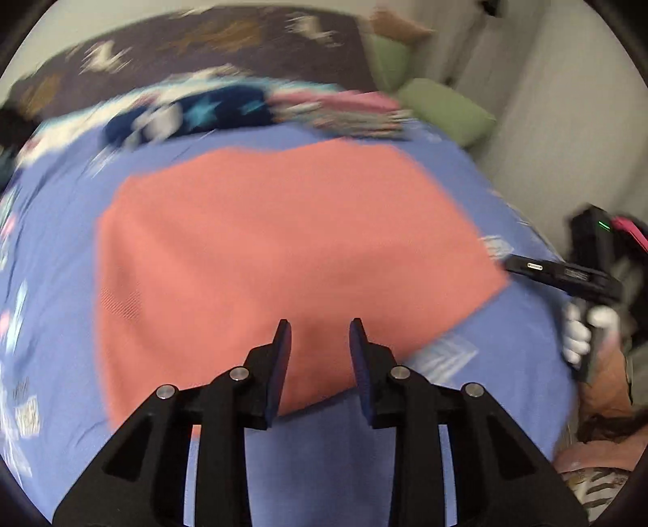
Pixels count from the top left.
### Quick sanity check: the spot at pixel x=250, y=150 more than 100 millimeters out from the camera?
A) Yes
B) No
A

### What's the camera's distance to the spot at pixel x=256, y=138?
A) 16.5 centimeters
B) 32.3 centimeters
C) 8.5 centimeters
B

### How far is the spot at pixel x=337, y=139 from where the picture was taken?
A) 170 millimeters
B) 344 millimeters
B

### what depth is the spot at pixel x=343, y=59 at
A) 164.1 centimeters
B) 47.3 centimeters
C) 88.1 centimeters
C

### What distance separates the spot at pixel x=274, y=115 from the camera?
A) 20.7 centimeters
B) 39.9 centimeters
B

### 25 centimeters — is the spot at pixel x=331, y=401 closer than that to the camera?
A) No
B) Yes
B

